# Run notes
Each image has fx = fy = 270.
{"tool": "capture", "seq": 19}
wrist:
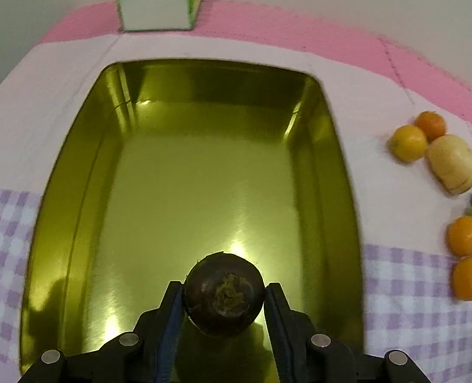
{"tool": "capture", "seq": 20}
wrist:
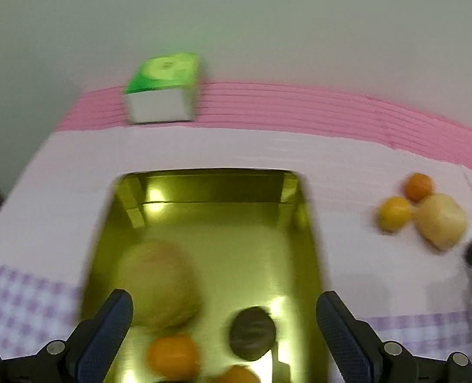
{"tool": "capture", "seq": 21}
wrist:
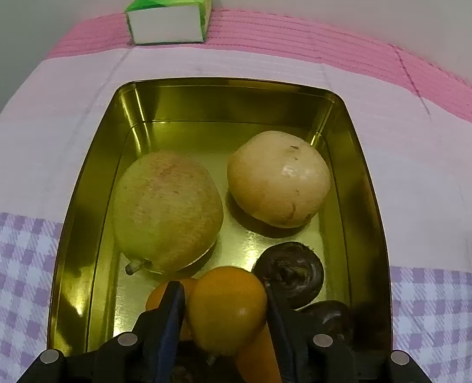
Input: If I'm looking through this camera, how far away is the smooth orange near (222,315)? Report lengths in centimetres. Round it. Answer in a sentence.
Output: Along the camera's viewing axis, the smooth orange near (222,315) is 9 centimetres out.
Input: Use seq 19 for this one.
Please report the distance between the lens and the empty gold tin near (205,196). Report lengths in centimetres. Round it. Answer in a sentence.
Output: The empty gold tin near (205,196) has a depth from the camera of 18 centimetres.
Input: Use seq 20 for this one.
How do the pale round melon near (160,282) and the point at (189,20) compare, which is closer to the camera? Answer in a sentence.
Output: Measured from the camera, the closer of the pale round melon near (160,282) and the point at (189,20) is the pale round melon near (160,282).
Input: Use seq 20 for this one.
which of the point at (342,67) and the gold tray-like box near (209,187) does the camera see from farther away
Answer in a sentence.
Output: Of the point at (342,67) and the gold tray-like box near (209,187), the camera is farther from the point at (342,67).
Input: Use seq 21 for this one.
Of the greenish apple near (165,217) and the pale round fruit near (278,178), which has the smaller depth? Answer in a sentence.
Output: In the depth comparison of the greenish apple near (165,217) and the pale round fruit near (278,178), the closer one is the greenish apple.
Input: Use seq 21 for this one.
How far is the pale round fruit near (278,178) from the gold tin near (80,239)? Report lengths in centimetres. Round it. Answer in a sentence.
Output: The direct distance between the pale round fruit near (278,178) and the gold tin near (80,239) works out to 12 centimetres.
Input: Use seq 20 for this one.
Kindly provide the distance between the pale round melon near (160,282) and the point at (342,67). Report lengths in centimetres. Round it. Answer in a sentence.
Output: As the crow flies, the pale round melon near (160,282) to the point at (342,67) is 44 centimetres.
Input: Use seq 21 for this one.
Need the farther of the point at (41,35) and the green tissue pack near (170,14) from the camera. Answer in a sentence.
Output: When the point at (41,35) and the green tissue pack near (170,14) are compared by camera distance, the farther is the point at (41,35).
